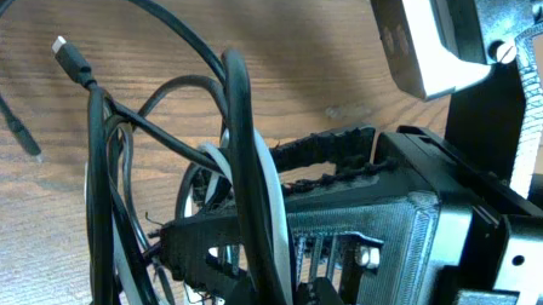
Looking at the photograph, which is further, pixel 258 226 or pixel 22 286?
pixel 22 286

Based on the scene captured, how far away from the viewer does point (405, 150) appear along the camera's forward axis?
0.444 feet

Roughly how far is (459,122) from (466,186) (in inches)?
1.43

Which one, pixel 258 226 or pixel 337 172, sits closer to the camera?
pixel 258 226

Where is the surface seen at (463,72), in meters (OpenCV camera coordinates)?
(0.057, -0.024, 0.114)

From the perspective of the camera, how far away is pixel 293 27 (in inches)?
18.34

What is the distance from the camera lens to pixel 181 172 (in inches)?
14.33

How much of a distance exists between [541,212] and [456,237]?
2.3 cm

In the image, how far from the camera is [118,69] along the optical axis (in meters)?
0.34

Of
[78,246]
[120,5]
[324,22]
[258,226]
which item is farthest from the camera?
[324,22]

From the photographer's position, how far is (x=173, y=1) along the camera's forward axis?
37.9cm

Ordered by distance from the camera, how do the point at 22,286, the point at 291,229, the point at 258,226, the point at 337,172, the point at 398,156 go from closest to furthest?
1. the point at 258,226
2. the point at 291,229
3. the point at 398,156
4. the point at 337,172
5. the point at 22,286

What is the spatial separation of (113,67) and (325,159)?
0.812 feet

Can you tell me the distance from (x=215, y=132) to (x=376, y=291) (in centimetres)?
30.1

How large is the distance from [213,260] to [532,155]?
101 millimetres

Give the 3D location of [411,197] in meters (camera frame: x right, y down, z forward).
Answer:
(0.036, 0.012, 0.100)

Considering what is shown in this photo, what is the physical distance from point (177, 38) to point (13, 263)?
0.23 m

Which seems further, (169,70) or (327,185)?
(169,70)

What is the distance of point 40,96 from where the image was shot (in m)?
0.30

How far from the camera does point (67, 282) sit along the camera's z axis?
0.986 feet

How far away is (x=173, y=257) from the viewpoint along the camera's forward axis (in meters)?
0.12

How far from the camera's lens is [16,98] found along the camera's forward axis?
296 mm

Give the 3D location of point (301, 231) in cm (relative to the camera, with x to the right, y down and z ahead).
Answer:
(0.8, 2.2, 10.7)
